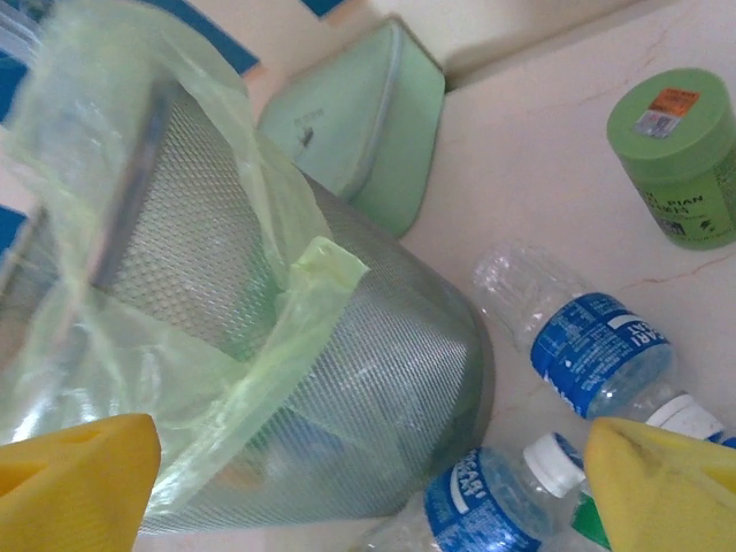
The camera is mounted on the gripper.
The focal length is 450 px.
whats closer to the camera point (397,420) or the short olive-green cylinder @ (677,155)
The short olive-green cylinder @ (677,155)
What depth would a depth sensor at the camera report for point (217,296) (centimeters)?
Roughly 19.1 cm
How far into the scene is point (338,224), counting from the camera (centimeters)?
Roughly 27.4 cm
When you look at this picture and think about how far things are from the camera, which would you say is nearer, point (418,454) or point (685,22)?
Point (418,454)
